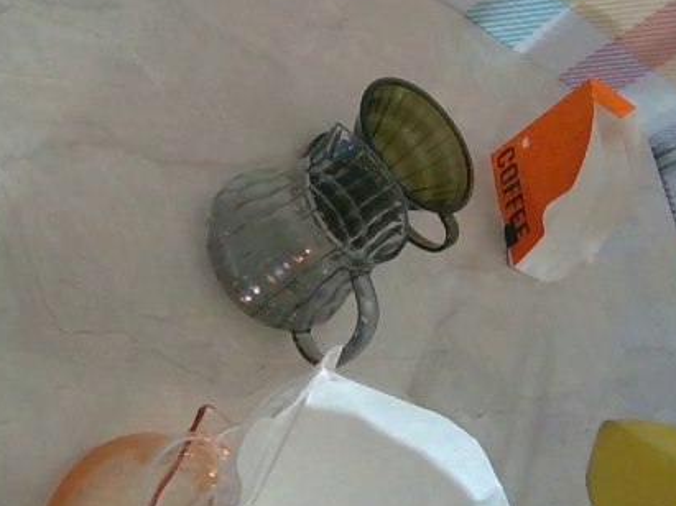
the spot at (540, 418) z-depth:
56 cm
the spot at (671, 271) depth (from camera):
85 cm
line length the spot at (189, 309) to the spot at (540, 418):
33 cm
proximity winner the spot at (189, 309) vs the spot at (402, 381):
the spot at (189, 309)
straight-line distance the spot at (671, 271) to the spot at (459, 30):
40 cm
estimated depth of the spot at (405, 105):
48 cm
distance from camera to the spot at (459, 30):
74 cm
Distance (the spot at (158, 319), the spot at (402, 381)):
19 cm
